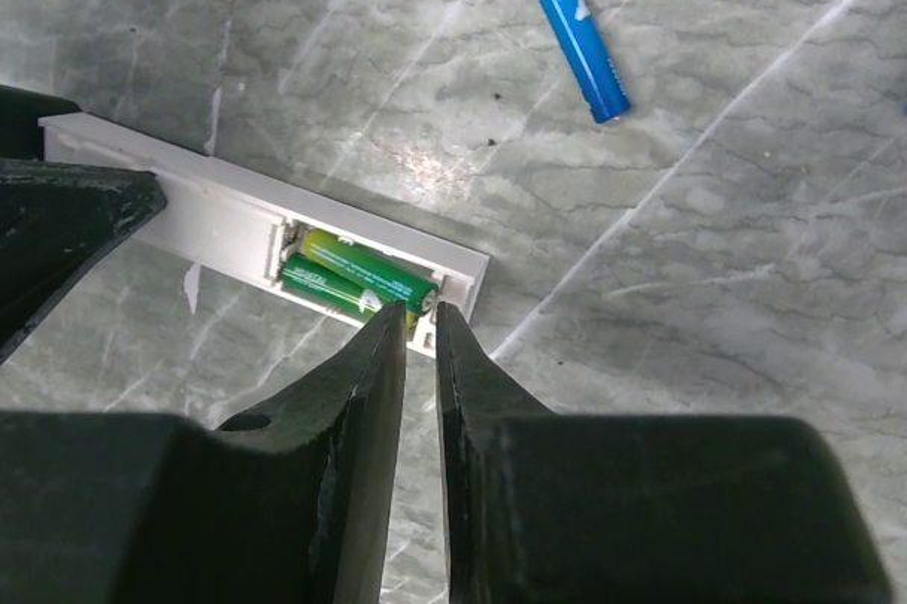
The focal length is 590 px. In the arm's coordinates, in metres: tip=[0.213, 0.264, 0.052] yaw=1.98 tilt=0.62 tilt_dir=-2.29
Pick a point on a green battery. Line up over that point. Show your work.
Green battery: pixel (351, 261)
Where the gripper would land: (446, 283)
Gap right in the image ≈ -0.027 m
Gap up in the image ≈ 0.006 m
Image right, in the arm's axes = (cos(yaw), sin(yaw)) = (cos(1.98), sin(1.98)) = (-0.398, 0.917)
Image up, in the arm's axes = (-sin(yaw), cos(yaw)) = (-0.917, -0.398)
Move = gap right × image right + gap up × image up = -0.027 × (-0.398, 0.917) + 0.006 × (-0.917, -0.398) = (0.005, -0.027) m
Target = tip + move = (0.213, 0.264) + (0.005, -0.027) = (0.218, 0.237) m
Distance to move = √(0.005² + (-0.027)²) = 0.027 m
Lined up before moving (within 0.02 m)? 0.027 ≥ 0.02, so no
